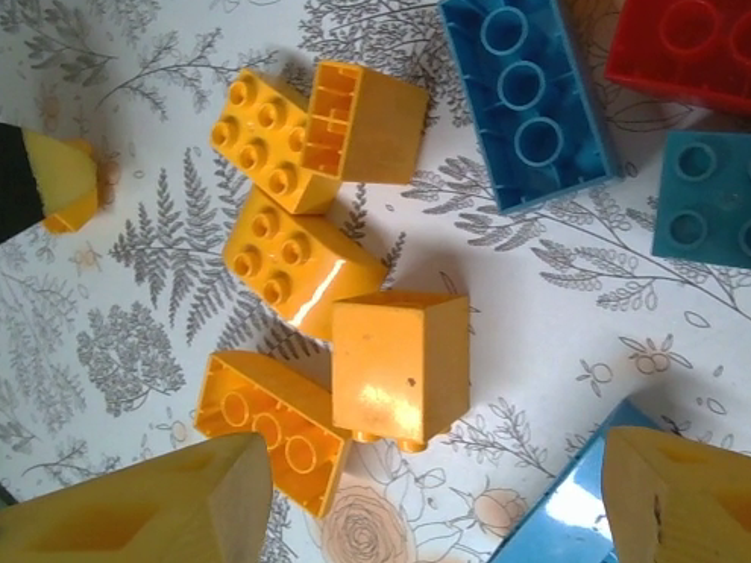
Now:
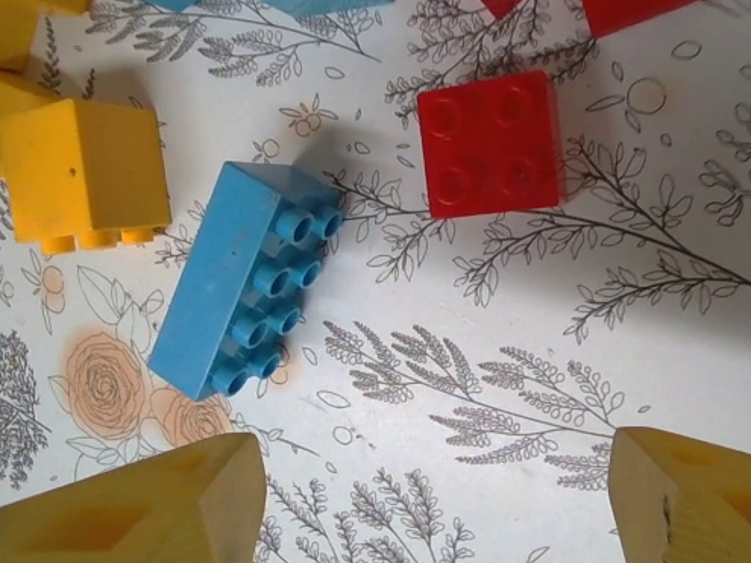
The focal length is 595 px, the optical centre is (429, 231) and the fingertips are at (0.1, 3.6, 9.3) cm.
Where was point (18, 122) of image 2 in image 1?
[357, 313]
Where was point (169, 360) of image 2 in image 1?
out of view
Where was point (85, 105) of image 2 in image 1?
[430, 314]
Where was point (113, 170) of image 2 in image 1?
[440, 375]
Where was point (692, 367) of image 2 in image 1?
out of view
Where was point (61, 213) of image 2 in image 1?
[389, 415]
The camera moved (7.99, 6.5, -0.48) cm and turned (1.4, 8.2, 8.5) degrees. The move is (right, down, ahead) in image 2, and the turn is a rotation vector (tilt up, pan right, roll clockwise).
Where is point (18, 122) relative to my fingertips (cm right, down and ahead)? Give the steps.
Same point in image 1: (357, 313)
Lens distortion: small
With the camera's turn undone = (357, 313) rotated by (-1.4, -8.2, -8.5) degrees = (283, 347)
Shift in x = 283 - 18 = 265 px
Pixels from centre = 283 - 429 = -146 px
Depth = (focal length * move right - pixels from centre * move ahead) / shift = (595 * 7.99 - (-146) * (-0.48)) / 265 = (4754.05 - 70.08) / 265 = 4683.97 / 265 = 17.7 cm
Right of the camera: about -12.4 cm
Down from the camera: about -3.3 cm
Offset = (right, down, depth) - fingertips = (-12.4, -3.3, 17.7) - (0.1, 3.6, 9.3) = (-12.5, -6.9, 8.4) cm
Would closing now pinch that exact spot? no
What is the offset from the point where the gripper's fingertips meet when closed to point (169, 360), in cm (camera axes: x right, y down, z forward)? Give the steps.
Same point in image 1: out of view, so can't triangulate
Estimated depth: about 16.0 cm
Right of the camera = (x - centre x) * depth / focal length = (169 - 429) * 16.0 / 595 = -7.0 cm
Down from the camera = (y - centre y) * depth / focal length = (360 - 231) * 16.0 / 595 = 3.5 cm
Offset = (right, down, depth) - fingertips = (-7.0, 3.5, 16.0) - (0.1, 3.6, 9.3) = (-7.1, -0.1, 6.7) cm
Would closing now pinch that exact spot? no
